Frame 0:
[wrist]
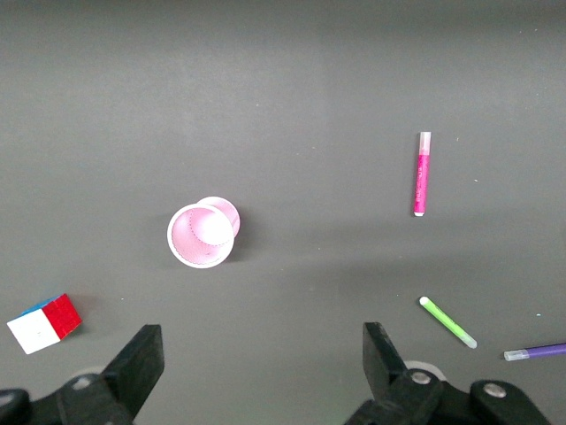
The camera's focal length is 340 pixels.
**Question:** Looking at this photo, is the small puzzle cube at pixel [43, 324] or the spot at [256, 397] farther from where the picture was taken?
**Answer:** spot at [256, 397]

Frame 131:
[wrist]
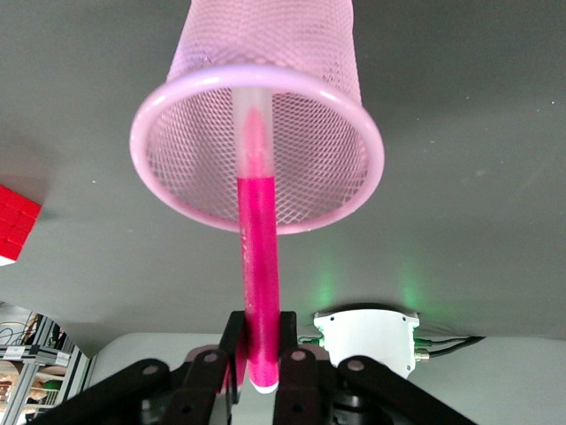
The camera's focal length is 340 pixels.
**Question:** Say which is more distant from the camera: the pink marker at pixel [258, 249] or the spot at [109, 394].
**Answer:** pink marker at pixel [258, 249]

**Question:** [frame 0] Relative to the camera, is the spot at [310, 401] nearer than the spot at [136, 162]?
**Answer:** no

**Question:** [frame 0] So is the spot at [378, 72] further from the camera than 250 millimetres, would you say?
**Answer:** yes

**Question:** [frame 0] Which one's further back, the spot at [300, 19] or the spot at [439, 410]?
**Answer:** spot at [300, 19]

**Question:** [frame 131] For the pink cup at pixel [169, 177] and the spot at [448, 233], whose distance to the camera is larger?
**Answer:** spot at [448, 233]

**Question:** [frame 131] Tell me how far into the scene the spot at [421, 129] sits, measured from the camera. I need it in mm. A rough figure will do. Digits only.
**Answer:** 233

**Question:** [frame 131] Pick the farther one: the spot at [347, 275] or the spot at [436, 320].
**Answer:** spot at [436, 320]

